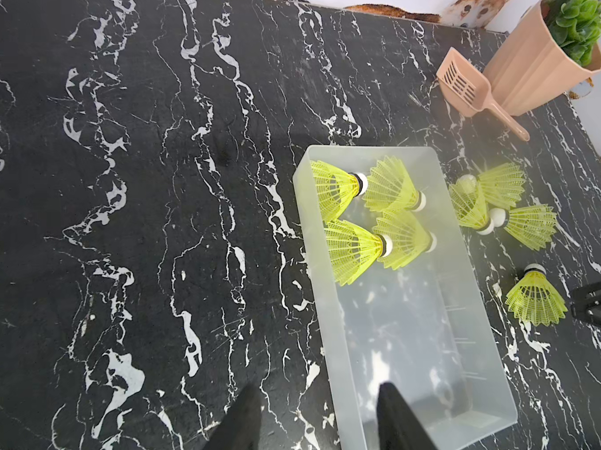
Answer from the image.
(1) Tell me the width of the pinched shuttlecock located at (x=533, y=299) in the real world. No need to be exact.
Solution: 62 mm
